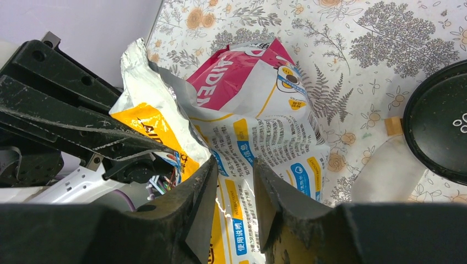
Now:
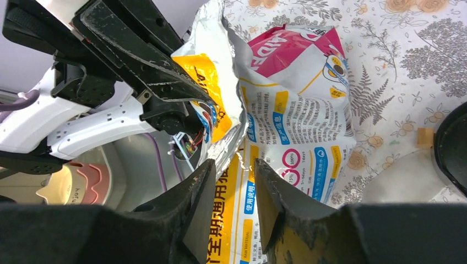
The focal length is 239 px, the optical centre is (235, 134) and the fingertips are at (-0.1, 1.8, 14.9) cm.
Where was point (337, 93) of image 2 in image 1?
[297, 104]
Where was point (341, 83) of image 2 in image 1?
[298, 92]
